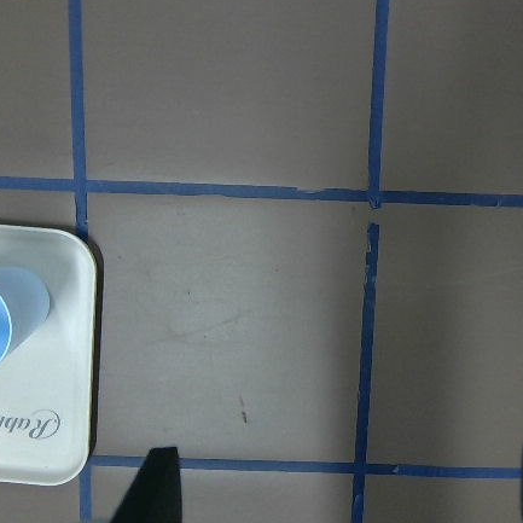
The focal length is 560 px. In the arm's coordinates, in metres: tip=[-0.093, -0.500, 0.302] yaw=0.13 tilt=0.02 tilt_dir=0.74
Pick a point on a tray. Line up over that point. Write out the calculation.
Tray: at (12, 423)
Where the gripper would land: (316, 286)
Gap right in the picture ≈ -0.266 m
Gap up in the picture ≈ -0.113 m
Picture right, in the arm's axes = (cos(yaw), sin(yaw)) = (cos(0.13), sin(0.13)) = (0.992, 0.130)
Picture up, in the arm's axes = (-sin(yaw), cos(yaw)) = (-0.130, 0.992)
Move = gap right × picture right + gap up × picture up = -0.266 × (0.992, 0.130) + (-0.113) × (-0.130, 0.992) = (-0.249, -0.147) m
New position = tip + move = (-0.093, -0.500) + (-0.249, -0.147) = (-0.342, -0.647) m
Length of the move = √((-0.249)² + (-0.147)²) = 0.289 m
Lined up before the move (within 0.02 m)? 0.289 ≥ 0.02, so no
